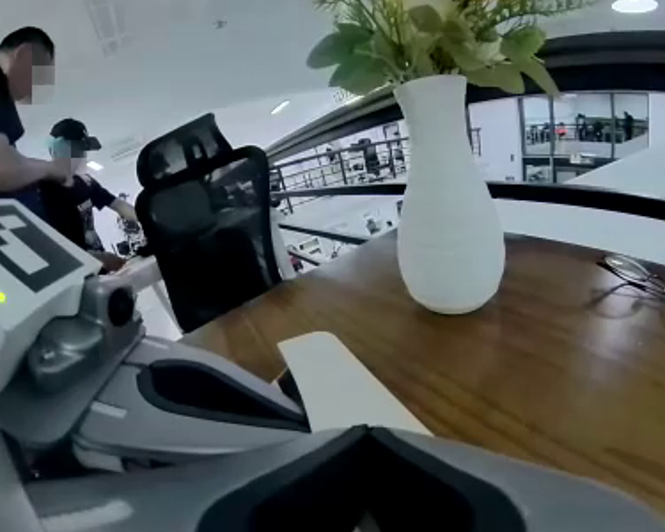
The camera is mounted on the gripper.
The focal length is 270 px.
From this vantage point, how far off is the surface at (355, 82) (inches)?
Approx. 7.1 in
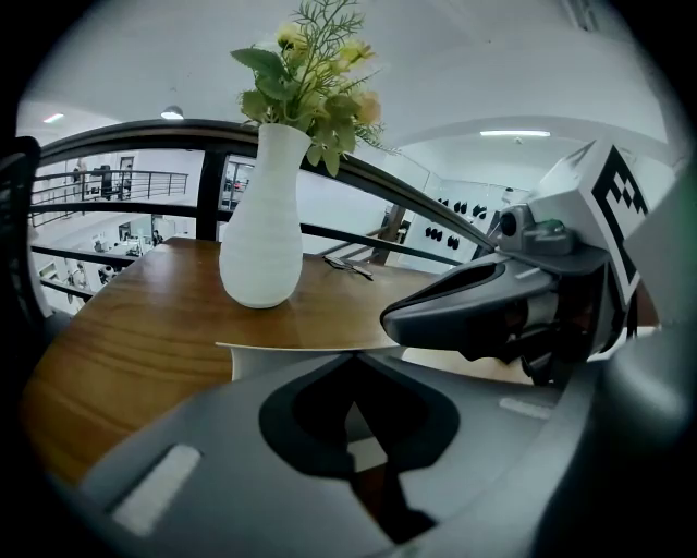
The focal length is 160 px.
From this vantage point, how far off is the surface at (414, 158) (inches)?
Approx. 115.0 in
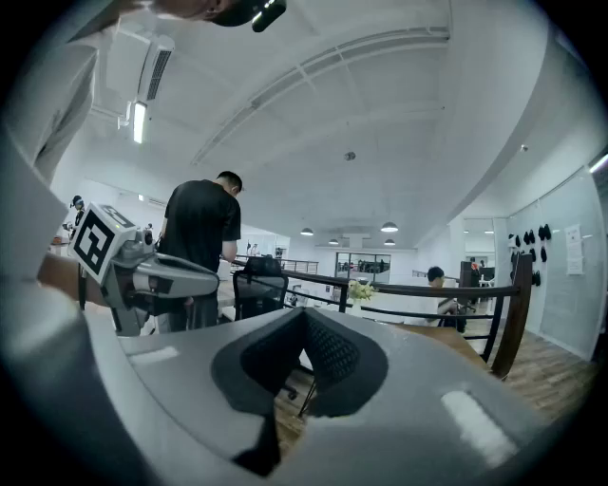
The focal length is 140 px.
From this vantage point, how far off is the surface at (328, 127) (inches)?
Approx. 88.4 in
